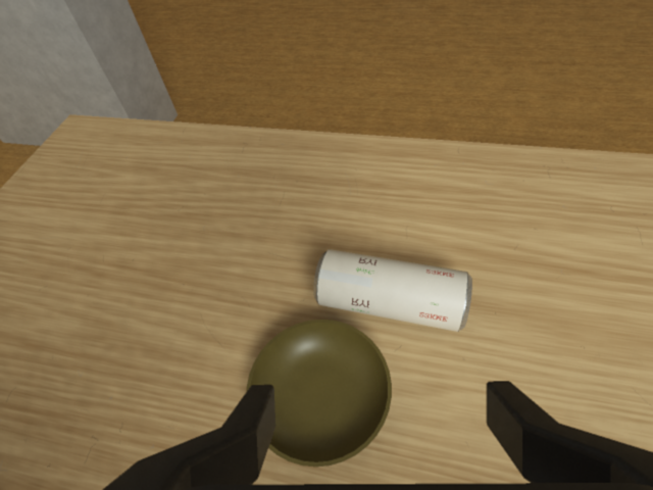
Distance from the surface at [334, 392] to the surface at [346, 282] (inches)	3.7 inches
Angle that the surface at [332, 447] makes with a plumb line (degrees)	51 deg
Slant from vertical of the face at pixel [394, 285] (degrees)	66 deg
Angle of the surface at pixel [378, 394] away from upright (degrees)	43 deg
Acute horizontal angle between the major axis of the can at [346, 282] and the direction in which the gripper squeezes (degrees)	15 deg
